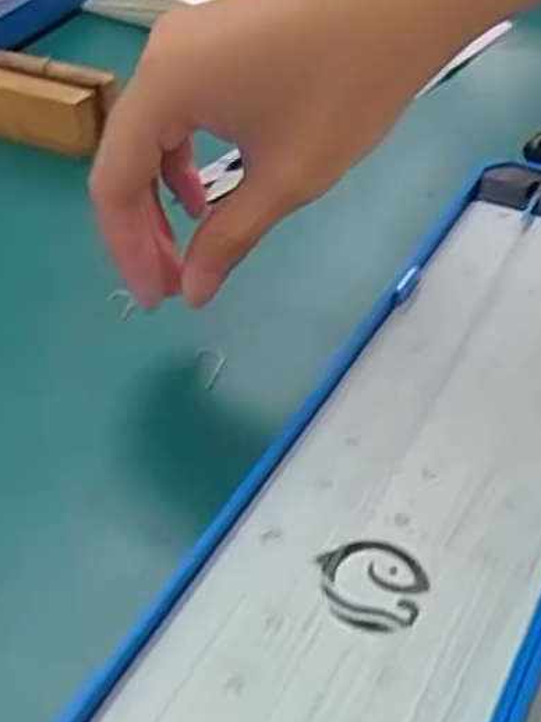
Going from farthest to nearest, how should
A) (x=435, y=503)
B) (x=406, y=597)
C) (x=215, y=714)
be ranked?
(x=435, y=503) → (x=406, y=597) → (x=215, y=714)

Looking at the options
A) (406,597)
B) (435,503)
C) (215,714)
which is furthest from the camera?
(435,503)

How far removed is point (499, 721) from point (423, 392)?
0.376ft

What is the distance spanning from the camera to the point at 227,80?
0.251 m

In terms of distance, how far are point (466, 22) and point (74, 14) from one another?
39.6 cm

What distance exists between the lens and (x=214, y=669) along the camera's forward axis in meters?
0.229

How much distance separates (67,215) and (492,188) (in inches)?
8.65

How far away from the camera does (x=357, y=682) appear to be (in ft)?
0.749

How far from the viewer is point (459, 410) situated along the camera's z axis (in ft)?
0.989

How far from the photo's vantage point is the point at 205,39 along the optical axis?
0.820ft

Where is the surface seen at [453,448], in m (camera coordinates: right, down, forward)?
(0.057, 0.027, 0.289)

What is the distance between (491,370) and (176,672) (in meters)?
0.154

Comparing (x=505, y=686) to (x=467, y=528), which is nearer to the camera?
(x=505, y=686)

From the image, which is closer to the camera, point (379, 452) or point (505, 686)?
point (505, 686)

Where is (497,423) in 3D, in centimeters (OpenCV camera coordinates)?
(7.2, 2.0, 29.7)

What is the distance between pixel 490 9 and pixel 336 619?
17.3 centimetres

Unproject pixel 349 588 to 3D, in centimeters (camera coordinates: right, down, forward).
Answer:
(2.1, 6.2, 24.9)

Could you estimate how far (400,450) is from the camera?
288 mm

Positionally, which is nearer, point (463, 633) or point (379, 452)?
point (463, 633)

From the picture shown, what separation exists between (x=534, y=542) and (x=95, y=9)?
0.479m

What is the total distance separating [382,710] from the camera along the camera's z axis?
0.223 meters

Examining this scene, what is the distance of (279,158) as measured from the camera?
26.5cm

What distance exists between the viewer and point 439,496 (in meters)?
0.274
